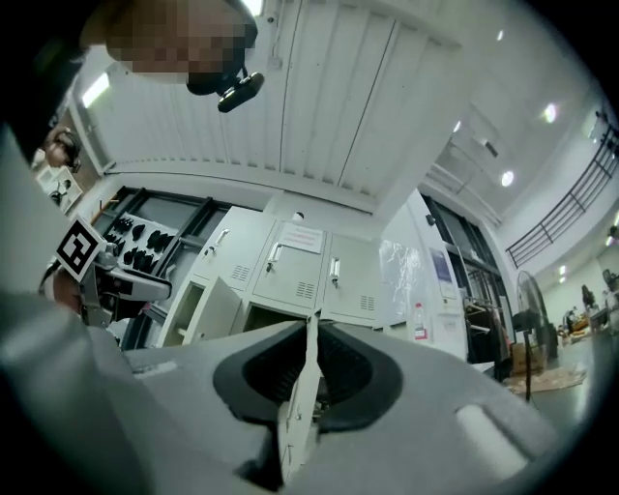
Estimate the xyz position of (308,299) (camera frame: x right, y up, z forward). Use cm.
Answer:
(-0.8, -21.0, 58.7)

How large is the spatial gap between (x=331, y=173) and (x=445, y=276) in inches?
72.51

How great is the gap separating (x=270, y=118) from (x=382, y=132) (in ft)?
3.657

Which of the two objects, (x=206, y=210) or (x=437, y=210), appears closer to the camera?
(x=206, y=210)

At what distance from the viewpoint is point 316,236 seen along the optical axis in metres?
0.774

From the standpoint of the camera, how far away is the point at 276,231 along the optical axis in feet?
2.458

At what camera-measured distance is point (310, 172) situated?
1.620 meters

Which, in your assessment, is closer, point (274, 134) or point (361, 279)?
point (361, 279)

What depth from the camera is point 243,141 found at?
1379 mm

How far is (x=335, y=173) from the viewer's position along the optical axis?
1577 mm

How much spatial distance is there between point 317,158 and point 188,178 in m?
1.747

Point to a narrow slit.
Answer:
(308, 372)

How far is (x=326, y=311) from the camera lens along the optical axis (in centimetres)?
57.0

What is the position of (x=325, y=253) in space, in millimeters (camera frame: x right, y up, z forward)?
(77, -26, 725)

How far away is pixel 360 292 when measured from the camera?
2.107 feet

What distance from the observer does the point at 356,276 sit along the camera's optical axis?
0.683 metres

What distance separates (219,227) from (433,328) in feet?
6.087

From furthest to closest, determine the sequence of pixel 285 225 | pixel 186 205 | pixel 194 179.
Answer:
pixel 186 205 → pixel 194 179 → pixel 285 225
